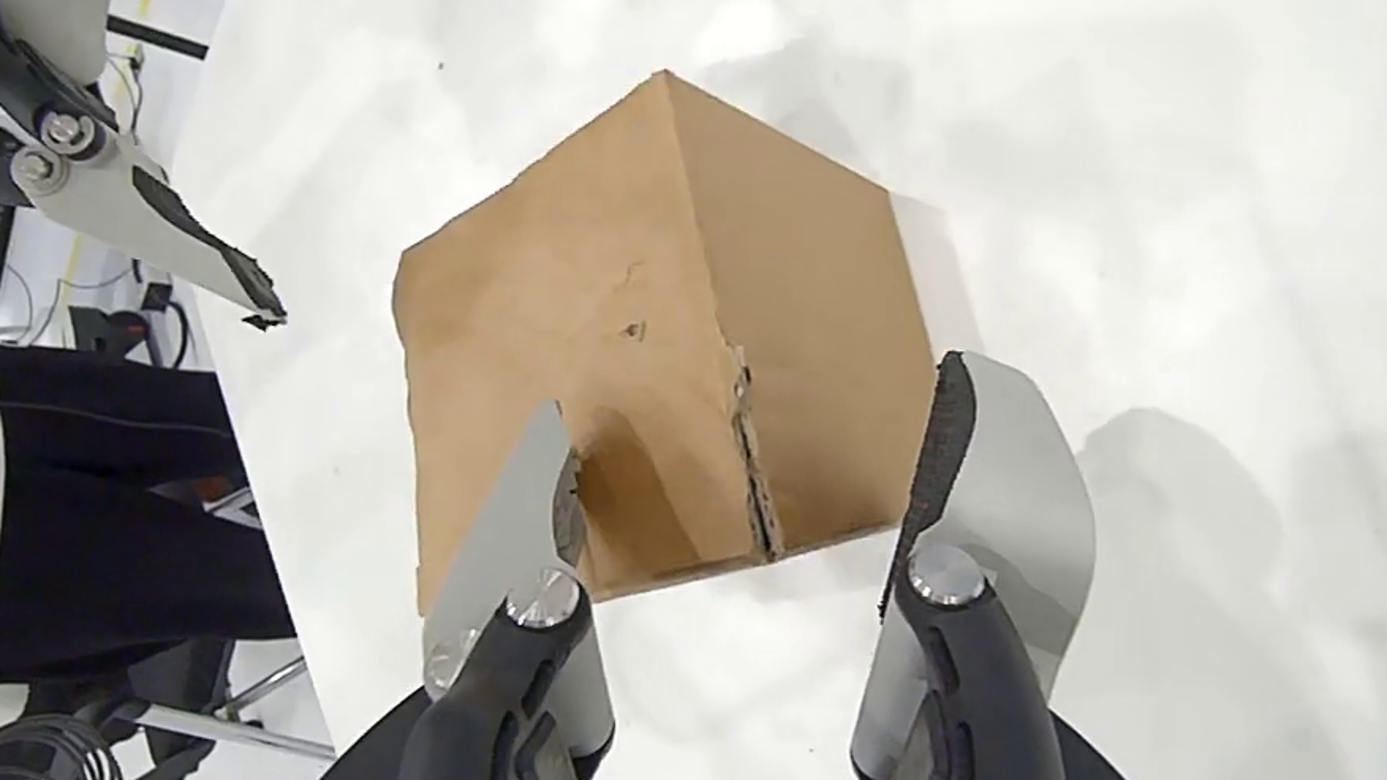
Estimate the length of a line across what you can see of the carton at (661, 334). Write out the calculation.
Real size ≈ 11.6 cm
Endpoints: (404, 356), (929, 313)
Size in pixels = √((929 - 404)² + (356 - 313)²) = 527 px
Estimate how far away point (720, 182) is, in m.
0.125
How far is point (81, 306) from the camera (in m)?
2.640
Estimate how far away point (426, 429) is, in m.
0.154
